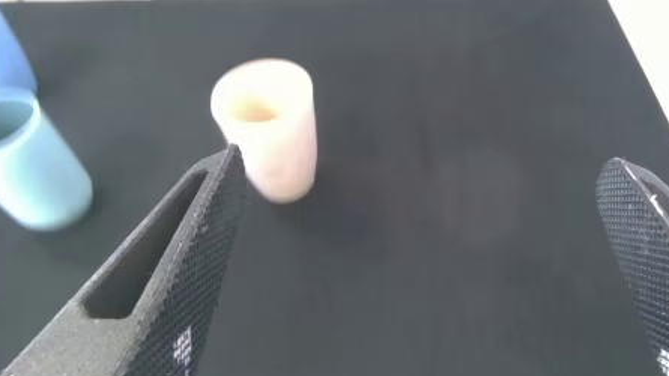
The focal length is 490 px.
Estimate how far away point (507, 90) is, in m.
0.531
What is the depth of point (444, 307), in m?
0.369
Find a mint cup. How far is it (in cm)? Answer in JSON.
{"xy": [12, 155], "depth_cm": 36.5}
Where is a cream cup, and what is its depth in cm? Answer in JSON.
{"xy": [268, 127], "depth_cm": 36.5}
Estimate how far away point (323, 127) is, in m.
0.504
